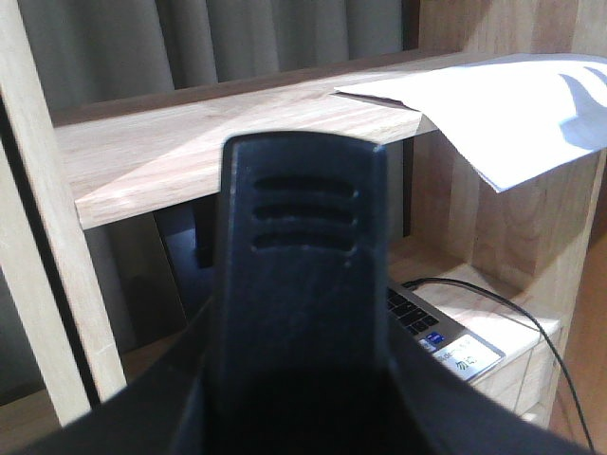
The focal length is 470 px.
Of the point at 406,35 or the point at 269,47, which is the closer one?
the point at 269,47

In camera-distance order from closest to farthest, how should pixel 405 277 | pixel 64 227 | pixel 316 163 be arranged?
pixel 316 163 → pixel 64 227 → pixel 405 277

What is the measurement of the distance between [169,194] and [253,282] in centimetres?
21.2

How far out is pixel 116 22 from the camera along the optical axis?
59.5cm

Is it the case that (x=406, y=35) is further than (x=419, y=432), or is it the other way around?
(x=406, y=35)

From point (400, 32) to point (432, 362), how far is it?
82.8 centimetres

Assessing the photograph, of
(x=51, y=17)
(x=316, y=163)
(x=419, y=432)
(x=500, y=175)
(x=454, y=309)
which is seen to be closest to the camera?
(x=419, y=432)

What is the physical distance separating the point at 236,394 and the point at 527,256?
69.2cm

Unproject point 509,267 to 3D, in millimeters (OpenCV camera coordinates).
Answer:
(328, 91, 711)

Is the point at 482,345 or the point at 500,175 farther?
the point at 482,345

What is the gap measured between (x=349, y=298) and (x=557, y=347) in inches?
27.75

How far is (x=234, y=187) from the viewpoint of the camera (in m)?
0.085

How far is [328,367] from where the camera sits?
0.266 feet

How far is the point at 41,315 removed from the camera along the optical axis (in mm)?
259

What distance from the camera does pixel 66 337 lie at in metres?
0.272

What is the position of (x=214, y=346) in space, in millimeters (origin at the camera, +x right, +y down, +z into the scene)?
(-13, 24, 81)

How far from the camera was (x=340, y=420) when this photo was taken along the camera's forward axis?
0.269 feet

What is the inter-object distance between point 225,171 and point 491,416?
0.189ft

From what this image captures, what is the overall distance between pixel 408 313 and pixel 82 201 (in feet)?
1.646

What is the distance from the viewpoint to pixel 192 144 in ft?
1.126

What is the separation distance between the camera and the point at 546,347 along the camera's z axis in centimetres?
64.0

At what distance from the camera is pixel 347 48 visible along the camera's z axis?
774 mm

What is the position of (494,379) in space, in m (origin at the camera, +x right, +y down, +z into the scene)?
(0.250, 0.213, 0.583)
